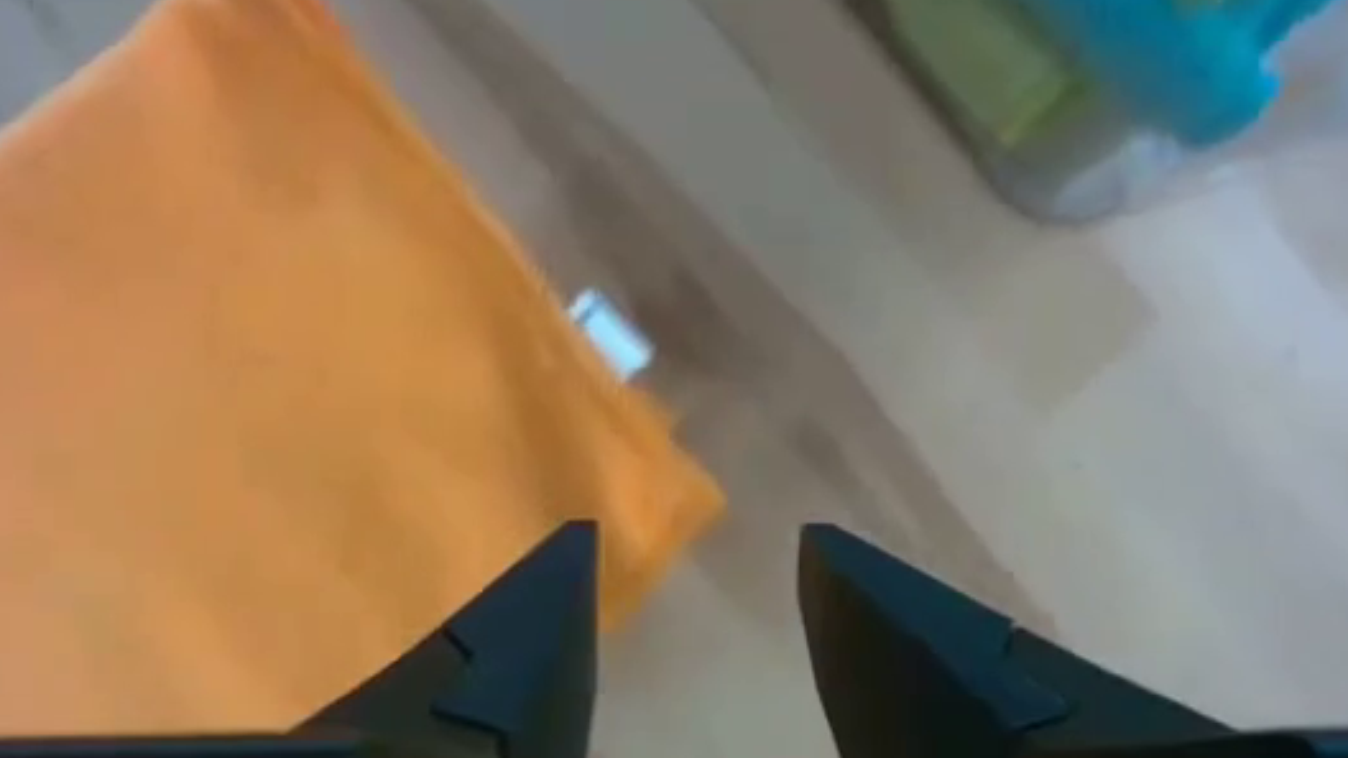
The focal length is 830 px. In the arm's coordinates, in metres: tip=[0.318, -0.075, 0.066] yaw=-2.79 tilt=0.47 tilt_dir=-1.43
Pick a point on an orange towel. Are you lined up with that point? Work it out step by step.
Orange towel: pixel (228, 404)
Where the gripper would land: (660, 536)
Offset right in the image ≈ -0.089 m
Offset up in the image ≈ 0.026 m
Image right, in the arm's axes = (cos(yaw), sin(yaw)) = (cos(-2.79), sin(-2.79)) = (-0.939, -0.344)
Image up, in the arm's axes = (-sin(yaw), cos(yaw)) = (0.344, -0.939)
Move = offset right × image right + offset up × image up = -0.089 × (-0.939, -0.344) + 0.026 × (0.344, -0.939) = (0.093, 0.006) m
Goal = tip + move = (0.318, -0.075) + (0.093, 0.006) = (0.411, -0.069) m
Length of the move = √(0.093² + 0.006²) = 0.093 m
Lined up (within 0.02 m)? 0.093 ≥ 0.02, so no
